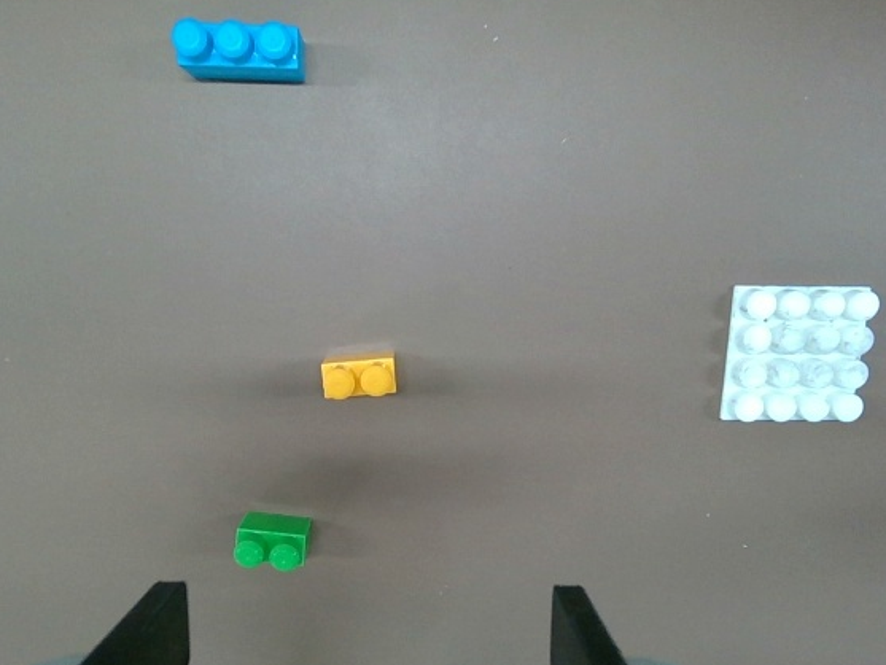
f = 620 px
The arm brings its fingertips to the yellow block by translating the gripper 2 in left, 1 in up and 14 in forward.
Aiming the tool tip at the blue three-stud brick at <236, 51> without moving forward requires 5 in left and 11 in up.
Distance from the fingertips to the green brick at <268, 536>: 16 in.
